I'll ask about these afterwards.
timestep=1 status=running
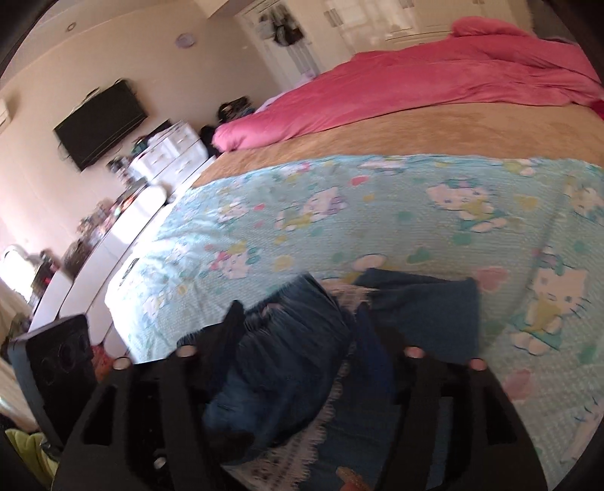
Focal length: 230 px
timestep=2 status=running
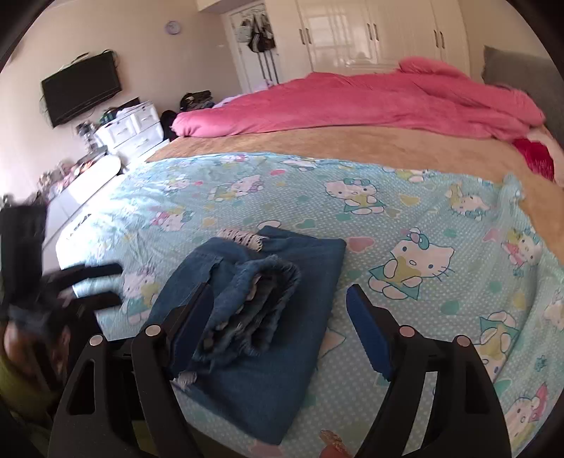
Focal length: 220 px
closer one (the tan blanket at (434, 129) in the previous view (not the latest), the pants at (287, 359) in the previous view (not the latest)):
the pants
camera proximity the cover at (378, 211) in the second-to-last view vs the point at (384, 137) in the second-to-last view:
the cover at (378, 211) in the second-to-last view
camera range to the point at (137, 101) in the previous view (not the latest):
51 in
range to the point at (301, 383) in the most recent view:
6 in
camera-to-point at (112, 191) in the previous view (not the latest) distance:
53 in
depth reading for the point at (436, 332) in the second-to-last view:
6 in
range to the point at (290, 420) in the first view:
6 in
